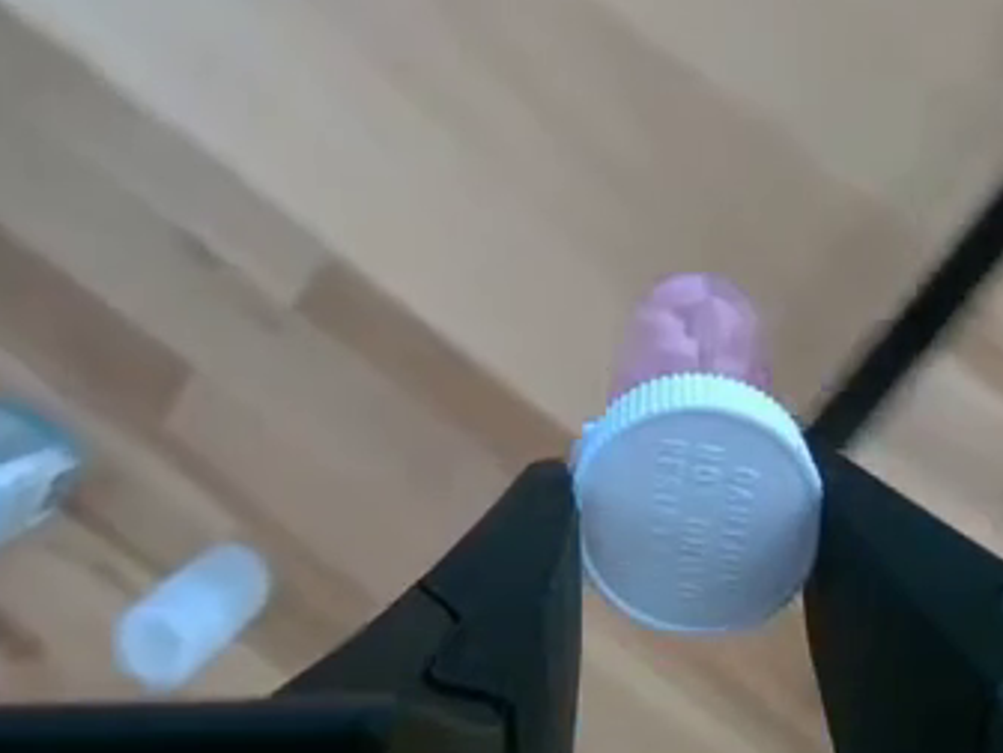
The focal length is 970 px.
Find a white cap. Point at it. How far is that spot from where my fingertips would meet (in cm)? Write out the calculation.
Where the fingertips would meet: at (697, 500), depth: about 10.9 cm
White cap: at (697, 479), depth: about 9.7 cm
Forward = object depth - fingertip depth = 9.7 - 10.9 = -1.2 cm
Right of the fingertips: about -0.1 cm
Down from the fingertips: about -0.4 cm
Straight-line distance = sqrt(forward^2 + right^2 + down^2) = sqrt((-1.2)^2 + (-0.1)^2 + (-0.4)^2) = 1.3 cm
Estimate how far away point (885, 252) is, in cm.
20.9
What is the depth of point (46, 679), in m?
0.416
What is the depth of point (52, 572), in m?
0.408
